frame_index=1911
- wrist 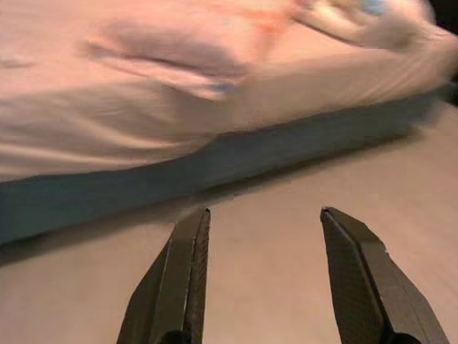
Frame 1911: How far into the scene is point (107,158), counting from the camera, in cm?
88.8
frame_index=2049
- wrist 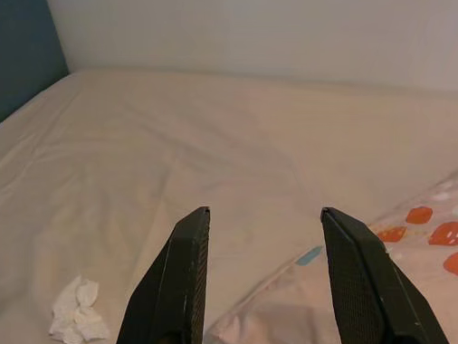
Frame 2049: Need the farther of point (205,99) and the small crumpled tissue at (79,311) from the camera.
point (205,99)
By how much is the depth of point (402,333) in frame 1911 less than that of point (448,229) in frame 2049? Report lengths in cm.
30.4
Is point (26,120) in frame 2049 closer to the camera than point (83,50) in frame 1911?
Yes
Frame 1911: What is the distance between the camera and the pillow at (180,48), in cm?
86.3
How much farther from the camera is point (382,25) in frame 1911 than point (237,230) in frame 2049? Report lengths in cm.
54.5
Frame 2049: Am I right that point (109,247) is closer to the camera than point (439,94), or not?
Yes
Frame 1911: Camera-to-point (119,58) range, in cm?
89.5
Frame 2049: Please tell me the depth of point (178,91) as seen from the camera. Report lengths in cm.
86.4
